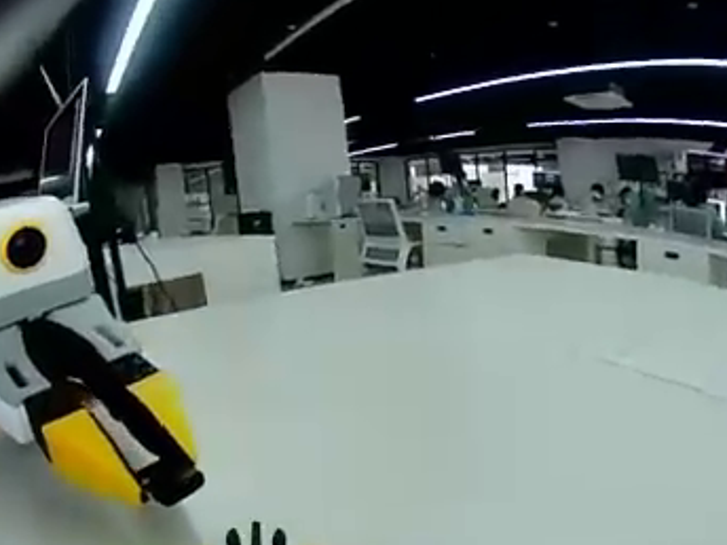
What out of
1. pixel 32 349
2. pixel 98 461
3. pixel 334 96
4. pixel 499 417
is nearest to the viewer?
pixel 98 461

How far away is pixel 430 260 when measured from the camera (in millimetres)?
3285

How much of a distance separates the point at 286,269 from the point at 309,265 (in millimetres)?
257

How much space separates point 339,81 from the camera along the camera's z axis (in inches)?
194.64

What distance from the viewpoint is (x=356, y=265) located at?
3.975 metres

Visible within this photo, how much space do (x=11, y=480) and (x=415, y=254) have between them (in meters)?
3.322

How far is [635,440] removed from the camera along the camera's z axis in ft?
0.784

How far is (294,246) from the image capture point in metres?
4.755

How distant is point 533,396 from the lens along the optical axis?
308mm

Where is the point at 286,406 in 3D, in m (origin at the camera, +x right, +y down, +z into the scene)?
(-0.053, 0.093, 0.298)

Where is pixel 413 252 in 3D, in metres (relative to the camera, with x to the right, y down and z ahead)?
(0.386, -0.162, 3.457)

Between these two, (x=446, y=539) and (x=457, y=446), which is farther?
(x=457, y=446)

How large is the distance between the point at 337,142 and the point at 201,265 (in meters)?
3.266

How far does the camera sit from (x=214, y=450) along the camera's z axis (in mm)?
241

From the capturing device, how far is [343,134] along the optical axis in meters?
4.978

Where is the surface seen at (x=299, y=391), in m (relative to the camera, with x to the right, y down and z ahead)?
(-0.048, 0.089, 0.323)

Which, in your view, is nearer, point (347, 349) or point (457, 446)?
point (457, 446)

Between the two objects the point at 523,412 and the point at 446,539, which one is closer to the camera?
the point at 446,539

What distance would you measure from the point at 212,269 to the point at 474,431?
1981mm

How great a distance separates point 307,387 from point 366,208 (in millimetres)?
3252

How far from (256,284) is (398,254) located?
1421 mm

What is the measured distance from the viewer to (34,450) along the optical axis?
0.230 metres

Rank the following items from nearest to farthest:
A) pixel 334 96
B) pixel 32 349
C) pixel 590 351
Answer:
pixel 32 349 < pixel 590 351 < pixel 334 96
